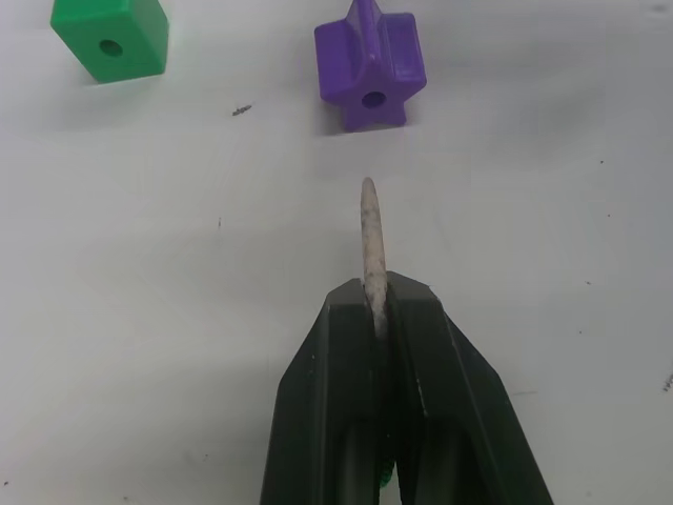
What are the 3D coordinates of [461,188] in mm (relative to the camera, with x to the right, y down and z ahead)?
(39, -19, 129)

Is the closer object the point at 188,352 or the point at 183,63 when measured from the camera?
the point at 188,352

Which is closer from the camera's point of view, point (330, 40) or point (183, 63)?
point (330, 40)

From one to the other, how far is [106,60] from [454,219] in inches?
5.48

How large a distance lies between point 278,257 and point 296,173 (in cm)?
3.0

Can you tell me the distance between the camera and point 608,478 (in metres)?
0.10

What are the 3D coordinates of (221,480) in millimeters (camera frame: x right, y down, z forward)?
(-29, 58, 104)

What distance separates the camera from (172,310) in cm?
12.3

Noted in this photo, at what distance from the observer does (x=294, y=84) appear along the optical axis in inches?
6.03

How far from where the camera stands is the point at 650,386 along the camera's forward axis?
103mm

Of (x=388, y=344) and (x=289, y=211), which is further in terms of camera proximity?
(x=289, y=211)

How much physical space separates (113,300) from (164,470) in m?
0.05

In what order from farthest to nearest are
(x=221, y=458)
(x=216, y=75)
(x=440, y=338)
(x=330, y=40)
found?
(x=216, y=75), (x=330, y=40), (x=221, y=458), (x=440, y=338)

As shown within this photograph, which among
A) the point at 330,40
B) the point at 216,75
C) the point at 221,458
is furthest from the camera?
the point at 216,75

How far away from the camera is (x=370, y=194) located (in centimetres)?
11.6

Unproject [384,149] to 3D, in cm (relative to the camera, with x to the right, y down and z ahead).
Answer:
(1.6, -3.3, 13.8)

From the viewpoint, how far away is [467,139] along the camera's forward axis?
13.6 centimetres

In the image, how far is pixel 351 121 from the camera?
0.14 meters

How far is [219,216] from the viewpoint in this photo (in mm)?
134

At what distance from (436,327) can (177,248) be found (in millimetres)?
91

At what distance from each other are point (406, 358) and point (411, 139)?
91 millimetres

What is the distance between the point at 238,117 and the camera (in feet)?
0.49

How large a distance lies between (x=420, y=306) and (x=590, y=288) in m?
0.07
